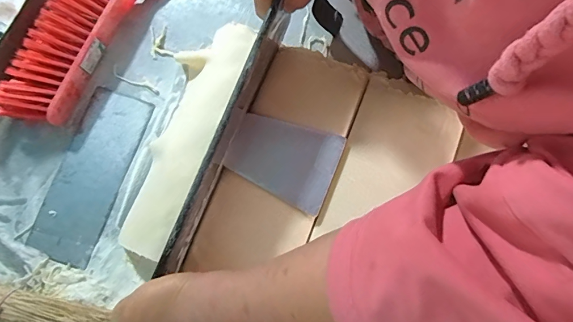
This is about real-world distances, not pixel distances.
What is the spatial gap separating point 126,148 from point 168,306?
22.3 centimetres

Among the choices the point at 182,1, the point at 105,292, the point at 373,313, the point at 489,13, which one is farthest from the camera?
the point at 182,1

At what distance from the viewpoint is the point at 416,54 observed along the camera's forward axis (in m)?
0.196

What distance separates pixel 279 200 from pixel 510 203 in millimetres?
252

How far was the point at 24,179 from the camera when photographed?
43.9cm

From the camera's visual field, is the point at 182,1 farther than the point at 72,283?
Yes

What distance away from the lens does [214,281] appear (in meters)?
0.280

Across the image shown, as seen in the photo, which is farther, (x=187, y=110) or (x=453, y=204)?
(x=187, y=110)

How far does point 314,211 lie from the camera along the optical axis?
1.252 ft

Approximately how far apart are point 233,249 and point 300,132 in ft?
0.441

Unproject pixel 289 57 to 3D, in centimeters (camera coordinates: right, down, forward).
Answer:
(0.3, -11.1, 41.9)

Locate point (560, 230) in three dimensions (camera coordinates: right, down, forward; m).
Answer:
(0.096, 0.024, 0.137)

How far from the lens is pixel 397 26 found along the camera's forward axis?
19.5cm

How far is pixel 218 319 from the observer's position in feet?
0.873

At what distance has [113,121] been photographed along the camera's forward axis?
1.485 ft

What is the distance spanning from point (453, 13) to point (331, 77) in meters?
0.247

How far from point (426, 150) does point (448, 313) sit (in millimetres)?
248

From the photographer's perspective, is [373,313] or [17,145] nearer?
[373,313]

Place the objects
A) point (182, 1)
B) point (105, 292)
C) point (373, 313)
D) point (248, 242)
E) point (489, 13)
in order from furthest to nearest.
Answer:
point (182, 1)
point (105, 292)
point (248, 242)
point (373, 313)
point (489, 13)

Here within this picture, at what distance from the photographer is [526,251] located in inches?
6.08

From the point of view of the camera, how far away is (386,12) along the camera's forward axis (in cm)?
19.4

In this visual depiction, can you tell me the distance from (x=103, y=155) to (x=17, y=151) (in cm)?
9.6

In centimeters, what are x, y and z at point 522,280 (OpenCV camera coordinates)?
(9.4, 4.8, 15.7)
